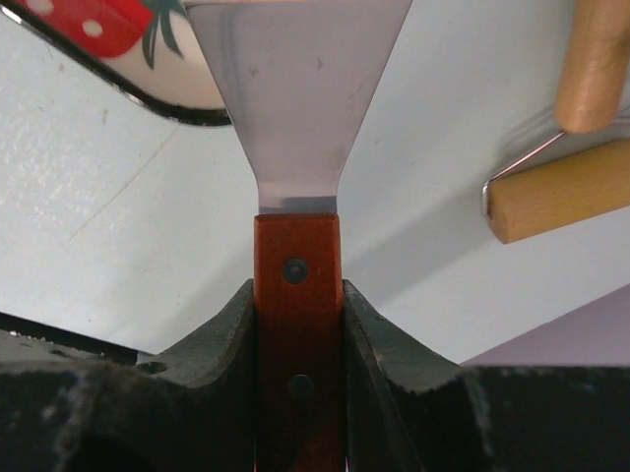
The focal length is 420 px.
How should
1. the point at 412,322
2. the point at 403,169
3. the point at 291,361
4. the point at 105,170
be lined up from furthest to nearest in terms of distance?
the point at 412,322, the point at 403,169, the point at 105,170, the point at 291,361

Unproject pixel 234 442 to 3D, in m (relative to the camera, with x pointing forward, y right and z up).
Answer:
(0.078, -0.015, -0.039)

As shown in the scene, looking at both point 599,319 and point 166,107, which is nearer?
point 166,107

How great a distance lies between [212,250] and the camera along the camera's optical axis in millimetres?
279

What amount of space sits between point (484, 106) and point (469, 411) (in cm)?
23.0

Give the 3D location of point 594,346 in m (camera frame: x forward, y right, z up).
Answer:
(0.461, 0.300, -0.119)

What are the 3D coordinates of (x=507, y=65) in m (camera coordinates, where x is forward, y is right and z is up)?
(0.217, 0.097, 0.087)

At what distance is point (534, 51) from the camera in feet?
0.70

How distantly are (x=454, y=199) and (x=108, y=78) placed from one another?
215 mm

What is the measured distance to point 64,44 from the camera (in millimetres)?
156

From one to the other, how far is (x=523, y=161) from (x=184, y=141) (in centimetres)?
20.3

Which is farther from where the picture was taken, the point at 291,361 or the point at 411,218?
the point at 411,218

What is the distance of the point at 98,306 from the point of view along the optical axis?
0.30m

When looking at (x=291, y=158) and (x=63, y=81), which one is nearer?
(x=291, y=158)

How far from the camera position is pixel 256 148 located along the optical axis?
112 mm

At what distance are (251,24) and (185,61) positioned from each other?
0.337 ft

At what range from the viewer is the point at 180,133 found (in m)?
0.21

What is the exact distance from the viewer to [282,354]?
0.11 m

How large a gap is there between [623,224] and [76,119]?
15.43 inches

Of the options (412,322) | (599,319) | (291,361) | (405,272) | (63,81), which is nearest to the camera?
(291,361)

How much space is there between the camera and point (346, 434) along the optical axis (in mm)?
102

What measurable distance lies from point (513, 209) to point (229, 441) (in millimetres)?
229

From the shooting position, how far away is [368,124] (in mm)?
228
